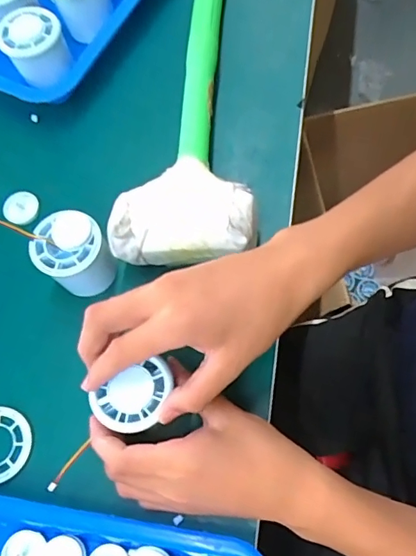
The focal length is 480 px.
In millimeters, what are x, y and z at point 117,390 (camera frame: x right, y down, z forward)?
(-62, 78, 328)

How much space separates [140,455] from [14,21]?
402 millimetres

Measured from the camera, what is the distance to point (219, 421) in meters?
0.31

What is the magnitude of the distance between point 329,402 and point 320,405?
13mm

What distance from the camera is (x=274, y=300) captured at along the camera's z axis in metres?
0.29

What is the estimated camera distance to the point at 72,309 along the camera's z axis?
0.42 m

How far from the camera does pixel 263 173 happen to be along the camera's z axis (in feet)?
1.46

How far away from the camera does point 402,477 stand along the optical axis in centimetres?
44.5

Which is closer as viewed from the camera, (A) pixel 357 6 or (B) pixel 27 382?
(B) pixel 27 382

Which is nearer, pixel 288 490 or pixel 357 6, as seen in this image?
pixel 288 490

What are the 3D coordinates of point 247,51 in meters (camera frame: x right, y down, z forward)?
(0.042, -0.228, 0.503)

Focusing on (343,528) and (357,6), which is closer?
(343,528)

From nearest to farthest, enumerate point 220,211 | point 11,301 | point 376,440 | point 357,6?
1. point 220,211
2. point 11,301
3. point 376,440
4. point 357,6

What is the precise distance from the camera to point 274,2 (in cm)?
52.4

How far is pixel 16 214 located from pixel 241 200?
0.703 ft

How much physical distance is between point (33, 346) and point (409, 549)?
329 mm

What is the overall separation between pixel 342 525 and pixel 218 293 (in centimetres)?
17.3

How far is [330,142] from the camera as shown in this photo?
860 millimetres

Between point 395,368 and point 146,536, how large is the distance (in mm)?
301

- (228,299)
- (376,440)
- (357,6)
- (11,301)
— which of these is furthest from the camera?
(357,6)

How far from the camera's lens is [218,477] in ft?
0.95

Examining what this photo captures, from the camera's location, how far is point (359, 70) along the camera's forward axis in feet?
4.45

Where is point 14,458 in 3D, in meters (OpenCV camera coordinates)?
(-0.149, 0.140, 0.370)
